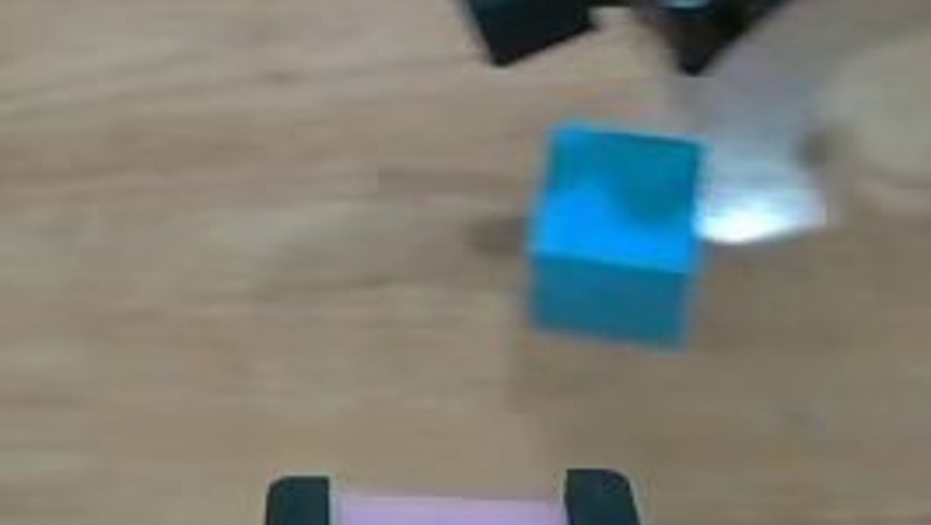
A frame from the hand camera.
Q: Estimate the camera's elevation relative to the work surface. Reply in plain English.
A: The camera is 10.0in above the work surface.
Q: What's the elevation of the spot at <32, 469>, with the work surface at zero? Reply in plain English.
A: The spot at <32, 469> is 0.0in above the work surface.
